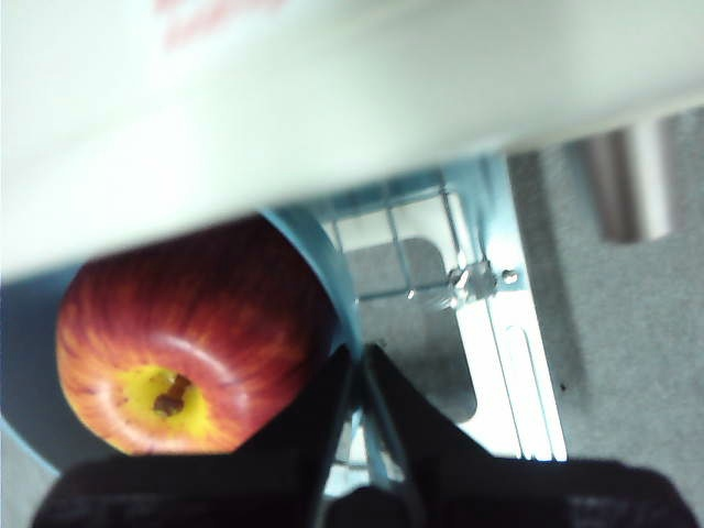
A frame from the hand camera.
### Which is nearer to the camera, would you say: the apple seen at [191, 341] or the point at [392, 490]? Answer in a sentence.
For the apple seen at [191, 341] versus the point at [392, 490], closer to the camera is the point at [392, 490].

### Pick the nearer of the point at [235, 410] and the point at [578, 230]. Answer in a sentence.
In the comparison between the point at [235, 410] and the point at [578, 230], the closer to the camera is the point at [235, 410].

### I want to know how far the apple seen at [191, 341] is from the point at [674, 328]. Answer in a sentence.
The Euclidean distance from the apple seen at [191, 341] to the point at [674, 328] measures 0.207 meters.

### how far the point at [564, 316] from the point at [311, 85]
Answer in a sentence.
In the real scene, the point at [564, 316] and the point at [311, 85] are separated by 0.212 meters, point to point.

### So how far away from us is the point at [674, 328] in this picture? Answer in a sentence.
From where the picture was taken, the point at [674, 328] is about 0.220 meters away.

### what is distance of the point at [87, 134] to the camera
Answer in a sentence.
Relative to the camera, the point at [87, 134] sits at a depth of 0.063 meters.

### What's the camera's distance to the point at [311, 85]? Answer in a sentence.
The z-distance from the camera to the point at [311, 85] is 0.057 meters.

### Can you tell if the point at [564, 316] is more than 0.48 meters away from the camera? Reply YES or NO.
NO.

